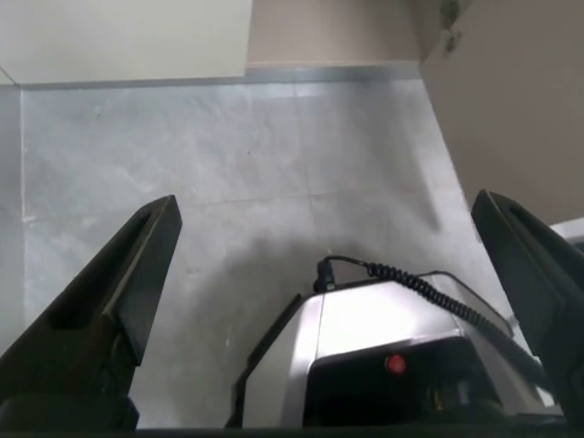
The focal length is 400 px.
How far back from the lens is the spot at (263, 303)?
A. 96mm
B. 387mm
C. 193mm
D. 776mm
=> D
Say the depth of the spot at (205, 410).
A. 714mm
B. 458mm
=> A
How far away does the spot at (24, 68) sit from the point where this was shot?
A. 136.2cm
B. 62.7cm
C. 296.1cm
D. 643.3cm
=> B
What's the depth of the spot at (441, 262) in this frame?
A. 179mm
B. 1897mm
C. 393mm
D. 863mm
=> D
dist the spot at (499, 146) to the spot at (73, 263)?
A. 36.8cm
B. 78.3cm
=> B
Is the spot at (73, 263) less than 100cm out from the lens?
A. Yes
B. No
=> A
